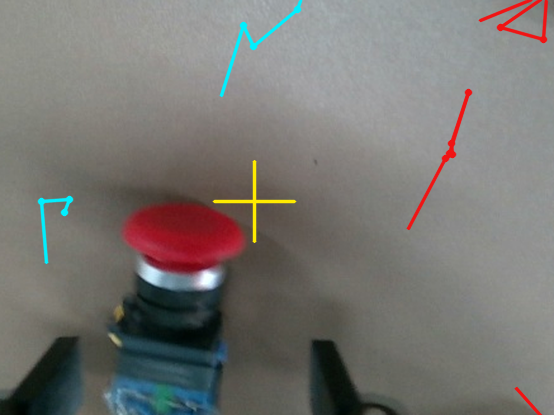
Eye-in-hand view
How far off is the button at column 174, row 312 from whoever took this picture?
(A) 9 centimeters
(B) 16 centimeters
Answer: B
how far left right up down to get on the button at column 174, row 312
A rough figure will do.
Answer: left by 1 centimeter; up by 2 centimeters
